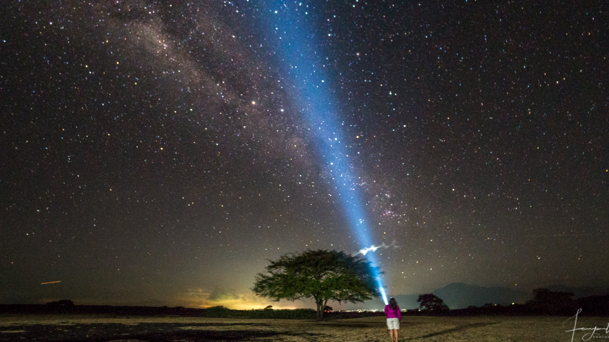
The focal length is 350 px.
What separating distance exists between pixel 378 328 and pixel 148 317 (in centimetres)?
2105

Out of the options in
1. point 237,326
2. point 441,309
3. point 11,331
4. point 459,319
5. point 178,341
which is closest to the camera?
point 178,341

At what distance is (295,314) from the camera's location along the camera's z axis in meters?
38.9

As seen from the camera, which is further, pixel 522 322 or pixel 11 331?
pixel 522 322

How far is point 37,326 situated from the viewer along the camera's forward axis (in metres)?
17.1

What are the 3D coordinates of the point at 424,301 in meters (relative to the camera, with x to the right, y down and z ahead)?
(15.32, 17.03, 44.61)

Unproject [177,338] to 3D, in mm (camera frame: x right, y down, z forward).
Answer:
(-4759, 6454, 13194)

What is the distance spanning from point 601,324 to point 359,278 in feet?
62.6

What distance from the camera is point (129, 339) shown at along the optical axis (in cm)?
1292

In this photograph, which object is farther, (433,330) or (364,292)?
(364,292)

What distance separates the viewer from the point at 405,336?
47.2ft

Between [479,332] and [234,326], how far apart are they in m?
13.2

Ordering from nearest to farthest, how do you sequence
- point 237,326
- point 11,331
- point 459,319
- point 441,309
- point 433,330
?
point 11,331 → point 433,330 → point 237,326 → point 459,319 → point 441,309

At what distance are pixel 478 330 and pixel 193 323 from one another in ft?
56.1

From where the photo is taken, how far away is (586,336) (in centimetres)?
1331

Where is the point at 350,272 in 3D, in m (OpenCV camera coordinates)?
(4.57, 10.30, 34.32)

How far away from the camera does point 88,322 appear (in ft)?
69.6

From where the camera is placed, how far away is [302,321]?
2960cm

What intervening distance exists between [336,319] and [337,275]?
13.1ft

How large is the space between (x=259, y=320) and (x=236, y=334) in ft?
51.8

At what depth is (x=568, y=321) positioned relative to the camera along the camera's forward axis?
66.5ft

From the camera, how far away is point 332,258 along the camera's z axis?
115 feet

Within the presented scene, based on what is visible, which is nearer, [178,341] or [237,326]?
[178,341]
